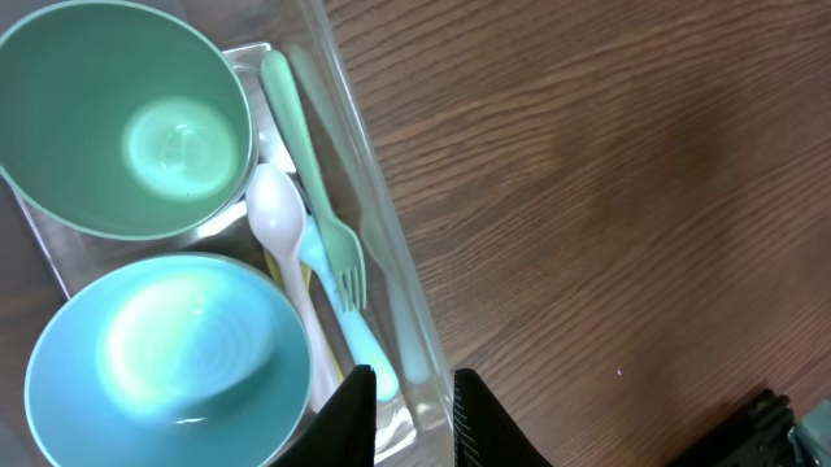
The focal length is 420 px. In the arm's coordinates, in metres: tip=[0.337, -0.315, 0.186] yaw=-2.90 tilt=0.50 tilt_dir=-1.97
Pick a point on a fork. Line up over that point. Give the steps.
Fork: at (342, 241)
Going straight down, the gripper lands at: (325, 270)
Error right in the picture ≈ 0.012 m
Error up in the picture ≈ 0.019 m
Picture right, in the arm's axes = (cos(yaw), sin(yaw)) = (cos(-2.90), sin(-2.90)) = (-0.971, -0.239)
Picture up, in the arm's axes = (-sin(yaw), cos(yaw)) = (0.239, -0.971)
Move = error right × picture right + error up × picture up = 0.012 × (-0.971, -0.239) + 0.019 × (0.239, -0.971) = (-0.007, -0.021) m
New position = tip + move = (0.337, -0.315) + (-0.007, -0.021) = (0.330, -0.336) m
Length of the move = √((-0.007)² + (-0.021)²) = 0.022 m
Lined up before the move (within 0.02 m)? 0.022 ≥ 0.02, so no
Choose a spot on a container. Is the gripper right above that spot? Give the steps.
Container: at (249, 26)
Going straight down, the gripper lands at: (325, 270)
Error right in the picture ≈ -0.044 m
Error up in the picture ≈ 0.149 m
Picture right, in the arm's axes = (cos(yaw), sin(yaw)) = (cos(-2.90), sin(-2.90)) = (-0.971, -0.239)
Picture up, in the arm's axes = (-sin(yaw), cos(yaw)) = (0.239, -0.971)
Move = error right × picture right + error up × picture up = -0.044 × (-0.971, -0.239) + 0.149 × (0.239, -0.971) = (0.078, -0.134) m
New position = tip + move = (0.337, -0.315) + (0.078, -0.134) = (0.415, -0.449) m
Length of the move = √(0.078² + (-0.134)²) = 0.155 m
Lined up (within 0.02 m)? 0.155 ≥ 0.02, so no
